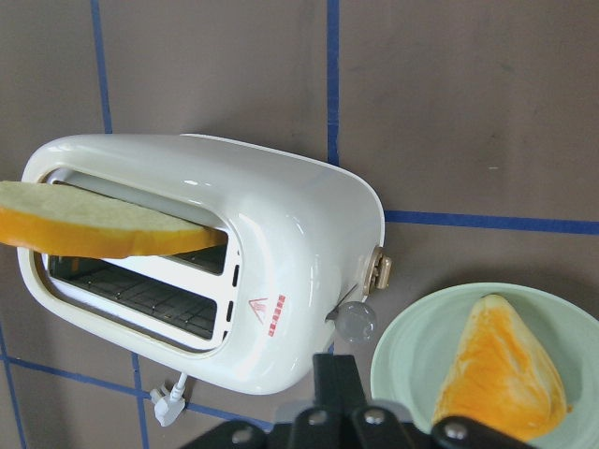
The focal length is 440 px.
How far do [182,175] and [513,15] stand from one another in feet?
0.83

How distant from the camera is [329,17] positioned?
347 millimetres

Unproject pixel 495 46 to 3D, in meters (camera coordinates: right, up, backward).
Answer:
(0.139, 0.128, -0.310)

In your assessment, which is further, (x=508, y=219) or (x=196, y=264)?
(x=508, y=219)

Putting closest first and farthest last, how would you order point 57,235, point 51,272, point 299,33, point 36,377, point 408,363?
point 57,235, point 51,272, point 299,33, point 408,363, point 36,377

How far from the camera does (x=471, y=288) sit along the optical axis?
1.092 feet

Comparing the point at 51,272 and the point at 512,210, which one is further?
the point at 512,210

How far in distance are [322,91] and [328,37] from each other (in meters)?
0.04

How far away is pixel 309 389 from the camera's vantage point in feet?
1.44

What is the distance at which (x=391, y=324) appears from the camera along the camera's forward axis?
0.36 meters

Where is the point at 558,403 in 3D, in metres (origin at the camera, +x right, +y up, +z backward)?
(0.188, -0.131, -0.317)

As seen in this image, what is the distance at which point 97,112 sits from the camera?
0.45 meters

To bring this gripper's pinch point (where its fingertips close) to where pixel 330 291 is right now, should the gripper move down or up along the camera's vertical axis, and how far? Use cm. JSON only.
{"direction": "up", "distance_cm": 2.2}

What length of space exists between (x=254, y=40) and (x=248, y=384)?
11.03 inches

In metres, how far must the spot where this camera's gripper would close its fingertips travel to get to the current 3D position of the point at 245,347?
0.09

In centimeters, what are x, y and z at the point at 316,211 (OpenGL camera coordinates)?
(0.8, 0.7, -23.7)

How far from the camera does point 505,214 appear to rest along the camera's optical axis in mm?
333

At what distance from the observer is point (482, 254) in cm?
34.6

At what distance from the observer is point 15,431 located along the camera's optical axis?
64.8 cm

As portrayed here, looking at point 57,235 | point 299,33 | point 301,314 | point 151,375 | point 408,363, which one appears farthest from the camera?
point 151,375

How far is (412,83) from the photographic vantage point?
33.6 centimetres

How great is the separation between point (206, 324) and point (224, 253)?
0.154 feet

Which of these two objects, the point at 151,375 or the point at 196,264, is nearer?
the point at 196,264

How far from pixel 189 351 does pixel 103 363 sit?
0.35 meters

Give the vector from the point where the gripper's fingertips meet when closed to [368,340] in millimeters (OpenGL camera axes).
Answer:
(25, -6, -79)

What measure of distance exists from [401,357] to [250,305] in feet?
0.66

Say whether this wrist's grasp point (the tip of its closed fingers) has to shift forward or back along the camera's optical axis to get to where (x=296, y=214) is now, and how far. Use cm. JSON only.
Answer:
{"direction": "forward", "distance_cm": 6.3}
